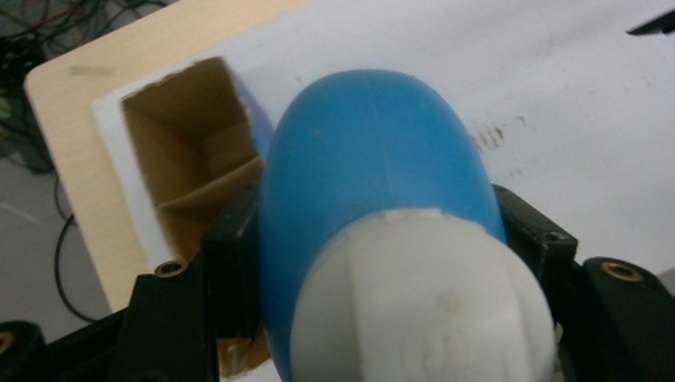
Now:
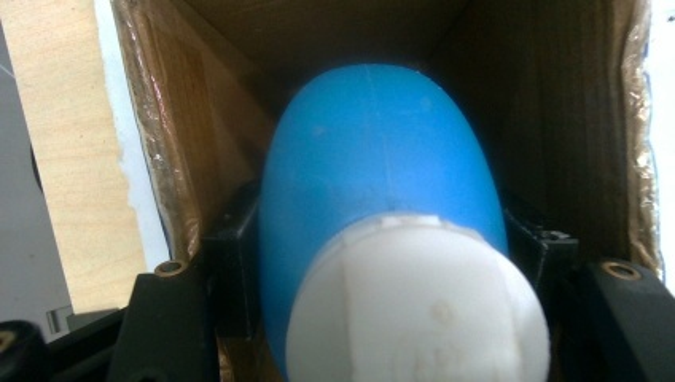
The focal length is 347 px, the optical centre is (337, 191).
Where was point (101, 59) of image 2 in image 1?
[127, 211]
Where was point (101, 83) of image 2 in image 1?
[129, 223]
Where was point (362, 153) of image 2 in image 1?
moved
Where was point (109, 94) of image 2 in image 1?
[134, 228]
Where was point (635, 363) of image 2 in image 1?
on the gripper
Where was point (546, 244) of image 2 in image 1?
on the gripper
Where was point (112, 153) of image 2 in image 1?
[140, 259]
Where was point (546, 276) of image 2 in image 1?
on the gripper
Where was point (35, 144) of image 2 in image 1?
[97, 264]
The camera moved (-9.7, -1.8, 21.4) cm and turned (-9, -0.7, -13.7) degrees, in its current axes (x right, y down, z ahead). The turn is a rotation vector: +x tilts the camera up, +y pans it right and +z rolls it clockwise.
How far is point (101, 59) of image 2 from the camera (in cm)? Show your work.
In image 1: (127, 211)
Lens distortion: small
Corrected for the turn = (127, 211) rotated by (9, 0.7, 13.7) degrees = (137, 107)
Parallax in y = 107 − 59 = 48 px
Pixels from centre = 107 − 191 = -84 px
Depth = (focal length × move down − pixels from centre × move ahead) / parallax = (347 × (-1.8) − (-84) × 21.4) / 48 = (-624.6 − (-1797.6)) / 48 = 1173 / 48 = 24.4 cm
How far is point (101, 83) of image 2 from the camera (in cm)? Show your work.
In image 1: (129, 223)
Lens distortion: small
Corrected for the turn = (129, 223) rotated by (9, 0.7, 13.7) degrees = (138, 119)
Parallax in x = 138 − 101 = 37 px
Pixels from centre = 138 − 337 = -199 px
Depth = (focal length × move right − pixels from centre × move ahead) / parallax = (347 × (-9.7) − (-199) × 21.4) / 37 = (-3365.9 − (-4258.6)) / 37 = 892.7 / 37 = 24.1 cm
